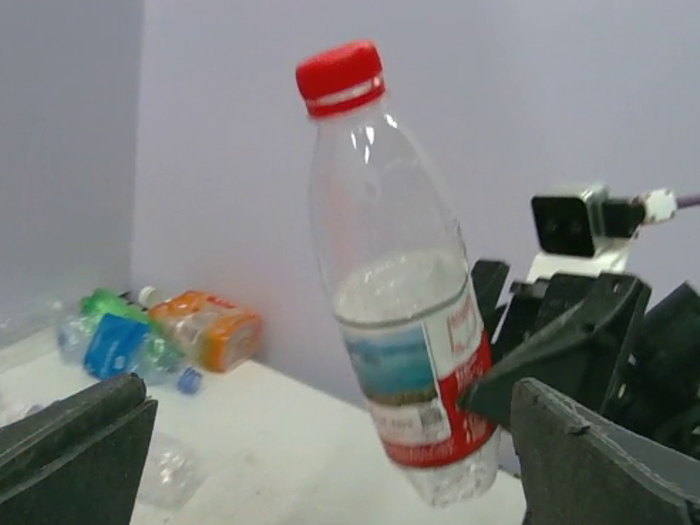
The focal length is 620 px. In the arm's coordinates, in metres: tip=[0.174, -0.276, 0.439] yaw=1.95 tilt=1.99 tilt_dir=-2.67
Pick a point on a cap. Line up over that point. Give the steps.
Cap: pixel (340, 83)
Going straight down, the gripper lands: below the picture
Error right in the picture ≈ -0.011 m
Error up in the picture ≈ 0.127 m
Picture right, in the arm's axes = (cos(yaw), sin(yaw)) = (cos(1.95), sin(1.95)) = (-0.370, 0.929)
Picture up, in the arm's axes = (-sin(yaw), cos(yaw)) = (-0.929, -0.370)
Move = error right · picture right + error up · picture up = -0.011 · (-0.370, 0.929) + 0.127 · (-0.929, -0.370) = (-0.114, -0.057) m
New position = tip + move = (0.174, -0.276) + (-0.114, -0.057) = (0.060, -0.333) m
Distance to move = √((-0.114)² + (-0.057)²) = 0.127 m
Already lined up (within 0.02 m)? 0.127 ≥ 0.02, so no
